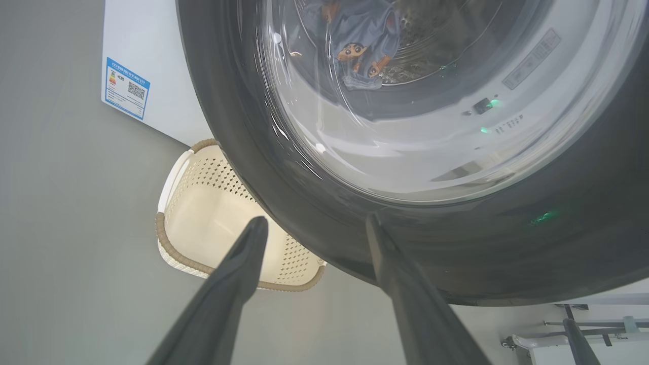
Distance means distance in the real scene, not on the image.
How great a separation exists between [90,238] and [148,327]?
15.3cm

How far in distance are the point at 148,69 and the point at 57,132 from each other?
18.5 cm

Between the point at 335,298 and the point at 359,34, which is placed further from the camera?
the point at 335,298

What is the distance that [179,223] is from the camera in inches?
17.35

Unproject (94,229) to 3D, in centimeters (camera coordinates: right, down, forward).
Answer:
(-33.7, 7.9, 34.7)

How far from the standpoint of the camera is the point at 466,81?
34.4 centimetres

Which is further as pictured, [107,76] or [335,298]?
[335,298]

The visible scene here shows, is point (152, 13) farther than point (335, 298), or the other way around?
point (335, 298)

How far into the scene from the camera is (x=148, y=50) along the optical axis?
1.051 ft

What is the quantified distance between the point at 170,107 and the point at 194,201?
0.176 metres

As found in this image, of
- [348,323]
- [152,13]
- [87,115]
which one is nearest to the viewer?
[152,13]

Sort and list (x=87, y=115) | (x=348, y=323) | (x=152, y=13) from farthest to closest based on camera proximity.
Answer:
(x=348, y=323) > (x=87, y=115) > (x=152, y=13)

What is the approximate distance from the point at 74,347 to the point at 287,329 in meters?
0.310

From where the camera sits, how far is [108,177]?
1.258ft

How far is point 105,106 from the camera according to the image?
16.57 inches

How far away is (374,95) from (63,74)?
1.722 feet

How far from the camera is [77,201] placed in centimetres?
34.7

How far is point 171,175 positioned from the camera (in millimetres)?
321

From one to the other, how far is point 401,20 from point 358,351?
63.7 cm

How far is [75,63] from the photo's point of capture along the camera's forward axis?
410 mm

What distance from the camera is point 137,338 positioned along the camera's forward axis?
325mm

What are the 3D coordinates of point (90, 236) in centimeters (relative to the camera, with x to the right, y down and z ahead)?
(-33.7, 8.8, 34.1)

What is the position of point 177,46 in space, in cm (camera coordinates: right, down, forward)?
(-19.0, -16.8, 31.2)
